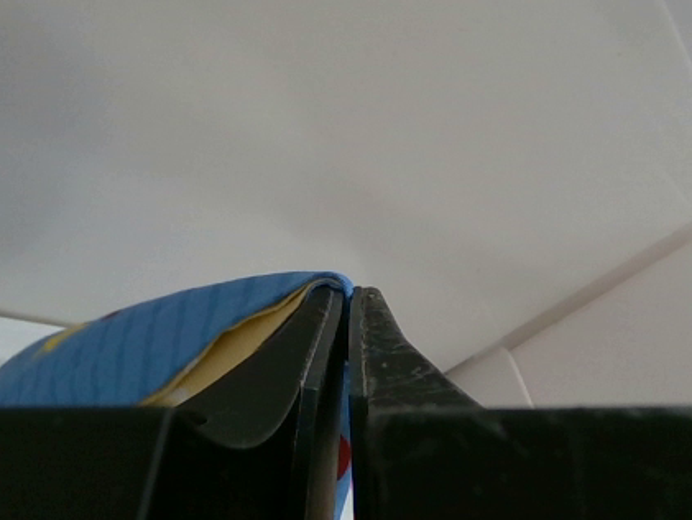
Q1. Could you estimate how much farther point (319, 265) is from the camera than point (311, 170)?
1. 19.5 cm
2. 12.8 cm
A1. 2

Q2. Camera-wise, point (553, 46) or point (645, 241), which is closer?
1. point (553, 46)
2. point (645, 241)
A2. 1

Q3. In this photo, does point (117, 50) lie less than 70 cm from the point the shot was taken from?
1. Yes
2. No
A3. 1

